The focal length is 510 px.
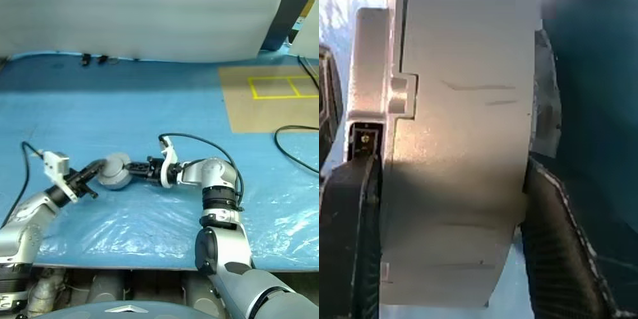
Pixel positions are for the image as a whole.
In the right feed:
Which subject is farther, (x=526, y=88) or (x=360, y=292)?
(x=526, y=88)

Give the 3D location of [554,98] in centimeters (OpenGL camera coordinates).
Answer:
(1.5, 1.2, -10.5)

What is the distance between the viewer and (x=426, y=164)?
87mm

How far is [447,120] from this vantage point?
0.087m

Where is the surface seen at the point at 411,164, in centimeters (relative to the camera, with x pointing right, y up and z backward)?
(-1.2, -0.1, -8.7)

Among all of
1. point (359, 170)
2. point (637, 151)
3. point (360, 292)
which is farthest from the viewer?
point (637, 151)

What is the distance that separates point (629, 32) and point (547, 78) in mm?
25

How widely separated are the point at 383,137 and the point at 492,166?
0.021 meters

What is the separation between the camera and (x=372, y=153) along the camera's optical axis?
93 millimetres

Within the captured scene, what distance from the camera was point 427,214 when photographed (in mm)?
91

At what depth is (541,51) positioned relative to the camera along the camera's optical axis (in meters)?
0.103

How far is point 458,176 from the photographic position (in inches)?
3.51

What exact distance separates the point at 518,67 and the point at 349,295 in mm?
49

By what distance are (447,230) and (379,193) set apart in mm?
15

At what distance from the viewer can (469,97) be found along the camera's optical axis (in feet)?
0.287

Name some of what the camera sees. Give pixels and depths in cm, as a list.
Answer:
- housing (457,123): 8.7 cm

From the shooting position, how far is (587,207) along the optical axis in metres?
0.077

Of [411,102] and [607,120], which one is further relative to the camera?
[607,120]
